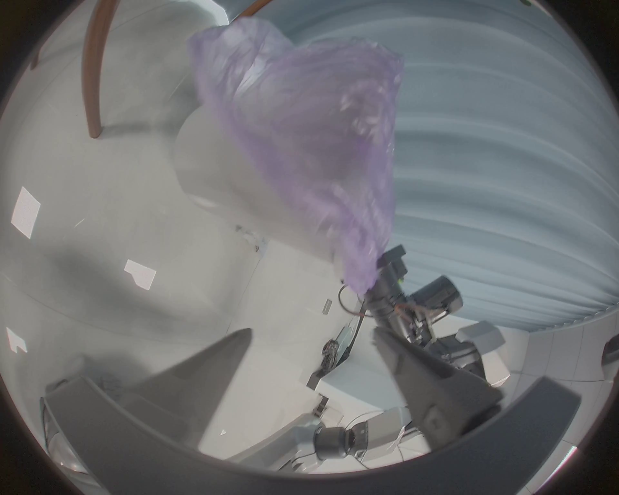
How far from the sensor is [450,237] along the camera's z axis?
62.2cm

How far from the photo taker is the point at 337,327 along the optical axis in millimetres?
1587

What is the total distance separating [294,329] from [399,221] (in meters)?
0.80

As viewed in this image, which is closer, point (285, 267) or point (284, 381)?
point (285, 267)

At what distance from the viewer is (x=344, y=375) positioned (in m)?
1.48

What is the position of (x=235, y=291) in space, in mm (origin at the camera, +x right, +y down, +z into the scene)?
(-244, 140, 509)

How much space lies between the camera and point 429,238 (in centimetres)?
68.5

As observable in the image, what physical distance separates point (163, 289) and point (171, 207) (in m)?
0.20

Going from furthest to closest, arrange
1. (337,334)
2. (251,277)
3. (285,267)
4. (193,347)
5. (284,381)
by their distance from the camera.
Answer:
1. (337,334)
2. (284,381)
3. (285,267)
4. (251,277)
5. (193,347)

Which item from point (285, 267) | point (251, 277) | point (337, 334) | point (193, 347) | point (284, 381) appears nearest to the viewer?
point (193, 347)

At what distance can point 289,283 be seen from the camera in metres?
0.76

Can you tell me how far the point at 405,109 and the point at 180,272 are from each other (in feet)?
2.18

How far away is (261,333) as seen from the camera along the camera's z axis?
2.136 ft

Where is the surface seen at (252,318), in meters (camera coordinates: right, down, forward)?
(-0.219, 0.272, 0.595)

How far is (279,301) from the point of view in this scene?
71.7 cm

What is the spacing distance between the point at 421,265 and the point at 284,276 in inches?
35.12

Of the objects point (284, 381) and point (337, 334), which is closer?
point (284, 381)

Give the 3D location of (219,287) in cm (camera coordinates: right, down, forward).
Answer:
(-27.2, 11.9, 45.6)

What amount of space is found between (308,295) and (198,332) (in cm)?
62.1

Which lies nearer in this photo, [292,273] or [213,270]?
[213,270]

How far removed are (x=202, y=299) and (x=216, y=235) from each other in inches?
7.40

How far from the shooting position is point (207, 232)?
401 millimetres

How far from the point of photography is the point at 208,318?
1.417ft
